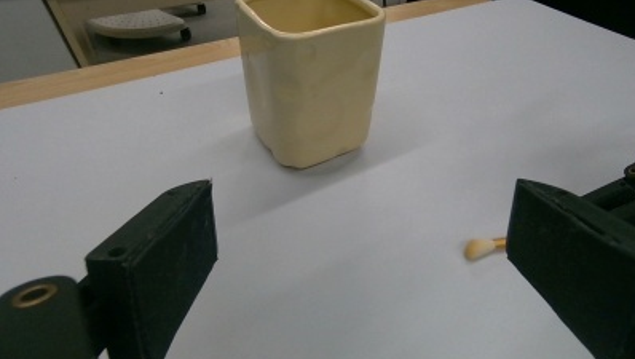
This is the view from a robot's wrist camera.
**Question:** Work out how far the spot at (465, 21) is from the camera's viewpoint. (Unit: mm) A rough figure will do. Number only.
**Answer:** 490

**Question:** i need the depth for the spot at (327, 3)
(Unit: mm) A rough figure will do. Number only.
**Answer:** 260

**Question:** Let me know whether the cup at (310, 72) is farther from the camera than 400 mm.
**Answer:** No.

